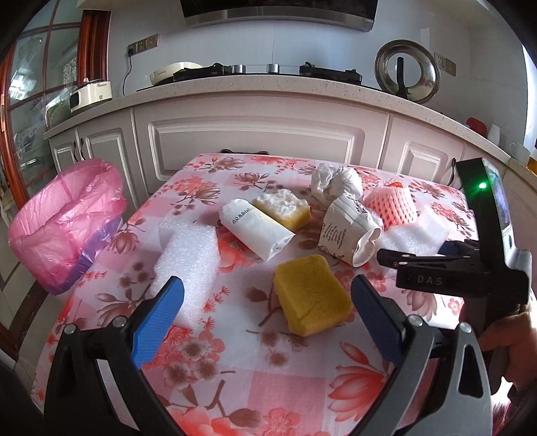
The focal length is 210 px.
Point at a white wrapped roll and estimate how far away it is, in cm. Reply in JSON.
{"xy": [254, 228], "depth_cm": 22.9}
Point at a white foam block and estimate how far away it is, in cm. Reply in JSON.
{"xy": [187, 258], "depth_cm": 15.4}
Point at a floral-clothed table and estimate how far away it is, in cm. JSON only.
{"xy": [234, 396], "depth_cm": 10.9}
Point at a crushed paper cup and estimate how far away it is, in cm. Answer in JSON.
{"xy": [349, 231], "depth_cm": 19.9}
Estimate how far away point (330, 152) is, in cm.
49.5
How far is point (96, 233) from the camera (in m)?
0.203
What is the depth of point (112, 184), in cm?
23.7
